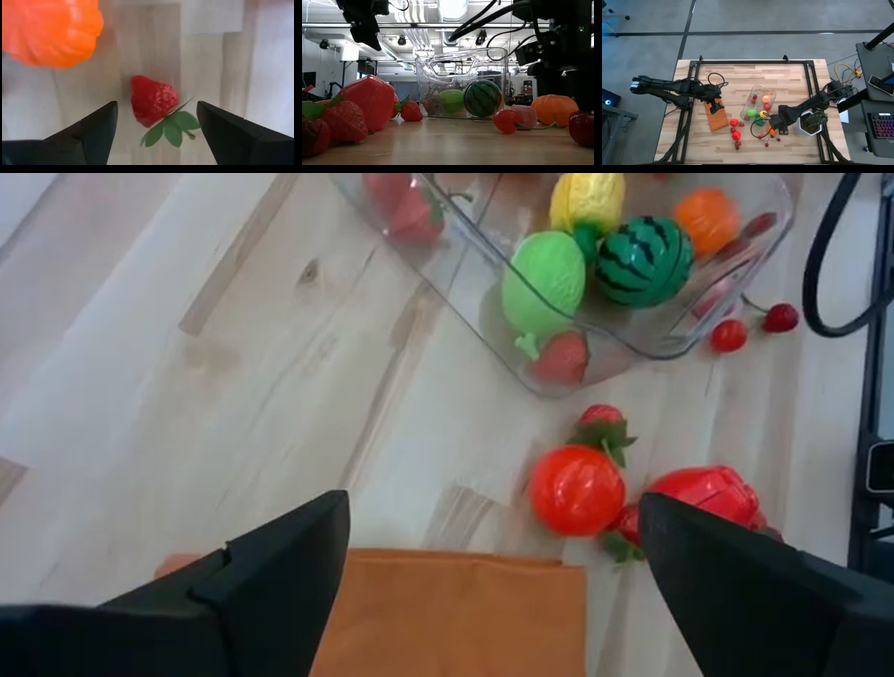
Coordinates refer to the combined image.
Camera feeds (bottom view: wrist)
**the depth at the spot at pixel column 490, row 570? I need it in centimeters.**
Looks like 26.4 centimeters.

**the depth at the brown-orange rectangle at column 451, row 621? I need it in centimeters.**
Looks like 25.7 centimeters.

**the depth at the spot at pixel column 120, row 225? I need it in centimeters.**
Looks like 26.7 centimeters.

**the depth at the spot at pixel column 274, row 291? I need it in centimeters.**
Looks like 28.2 centimeters.

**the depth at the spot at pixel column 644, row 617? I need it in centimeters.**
Looks like 29.7 centimeters.

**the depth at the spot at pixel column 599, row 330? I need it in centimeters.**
Looks like 33.7 centimeters.

